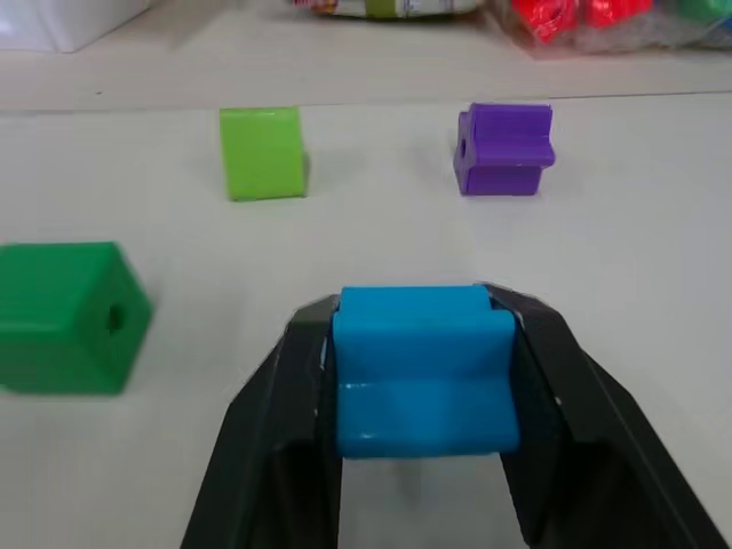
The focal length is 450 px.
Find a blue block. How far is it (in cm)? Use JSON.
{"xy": [423, 366], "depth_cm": 7.3}
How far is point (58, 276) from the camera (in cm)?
11.1
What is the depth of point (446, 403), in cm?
7.2
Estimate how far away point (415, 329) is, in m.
0.07
